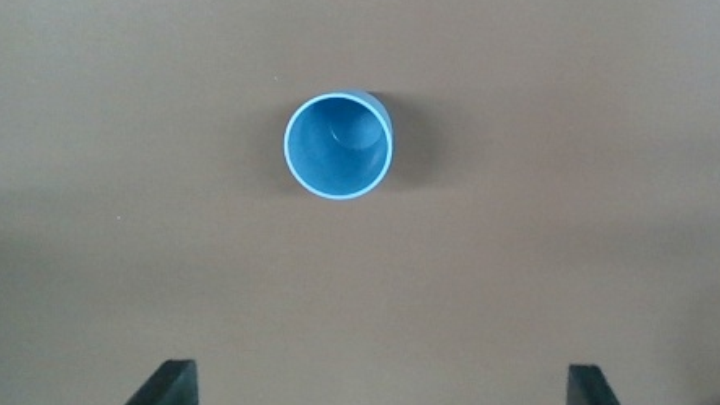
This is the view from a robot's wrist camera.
| fingertips to the blue cup at pixel (x=340, y=132) (centimeters) | 40.2 |
